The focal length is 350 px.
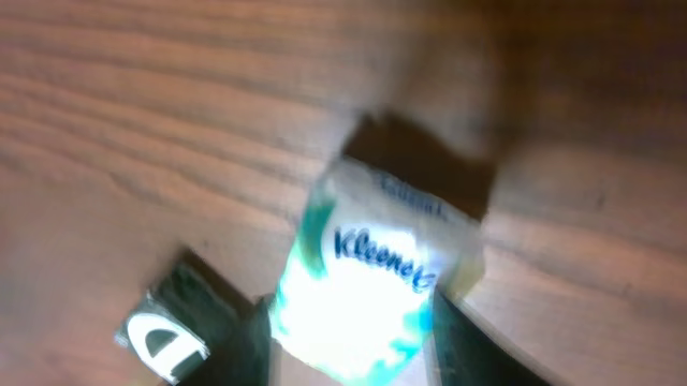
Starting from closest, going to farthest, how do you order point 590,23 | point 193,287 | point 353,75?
point 590,23 → point 353,75 → point 193,287

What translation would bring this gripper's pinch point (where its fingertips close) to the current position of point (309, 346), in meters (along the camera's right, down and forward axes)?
(-0.009, 0.010, 0.005)

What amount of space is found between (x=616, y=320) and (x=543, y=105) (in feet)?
0.26

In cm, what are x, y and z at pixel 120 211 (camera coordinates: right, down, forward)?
(-10.9, 1.0, 17.2)

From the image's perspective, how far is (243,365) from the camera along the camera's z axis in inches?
2.55

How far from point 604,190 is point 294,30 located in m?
0.10

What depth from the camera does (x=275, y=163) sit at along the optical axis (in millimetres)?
127

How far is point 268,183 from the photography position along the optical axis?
0.13 m

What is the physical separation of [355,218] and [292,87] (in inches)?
1.96

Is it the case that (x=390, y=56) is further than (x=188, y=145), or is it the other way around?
(x=188, y=145)

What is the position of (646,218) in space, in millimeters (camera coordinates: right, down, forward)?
(84, 7, 95)

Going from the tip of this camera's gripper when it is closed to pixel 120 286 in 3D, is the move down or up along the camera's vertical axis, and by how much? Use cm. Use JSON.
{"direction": "down", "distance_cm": 2.3}

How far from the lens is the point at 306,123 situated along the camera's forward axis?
0.377 feet

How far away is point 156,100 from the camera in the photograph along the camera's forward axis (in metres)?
0.13

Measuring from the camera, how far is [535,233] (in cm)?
10.7

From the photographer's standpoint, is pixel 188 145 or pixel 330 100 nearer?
pixel 330 100

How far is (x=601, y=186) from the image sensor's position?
0.10 m

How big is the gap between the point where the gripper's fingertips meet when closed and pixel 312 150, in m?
0.06

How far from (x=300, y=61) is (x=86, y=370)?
0.35 meters

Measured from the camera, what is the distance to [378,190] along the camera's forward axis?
0.300 feet

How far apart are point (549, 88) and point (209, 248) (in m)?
0.15

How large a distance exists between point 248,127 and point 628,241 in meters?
0.12

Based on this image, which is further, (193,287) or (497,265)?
(193,287)

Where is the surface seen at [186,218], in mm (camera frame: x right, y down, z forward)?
(-70, 12, 158)

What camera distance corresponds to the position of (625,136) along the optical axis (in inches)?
3.43

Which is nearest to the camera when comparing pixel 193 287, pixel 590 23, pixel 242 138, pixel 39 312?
pixel 590 23

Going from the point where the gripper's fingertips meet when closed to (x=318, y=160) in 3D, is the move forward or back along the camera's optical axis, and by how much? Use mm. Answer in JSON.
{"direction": "forward", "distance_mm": 26}
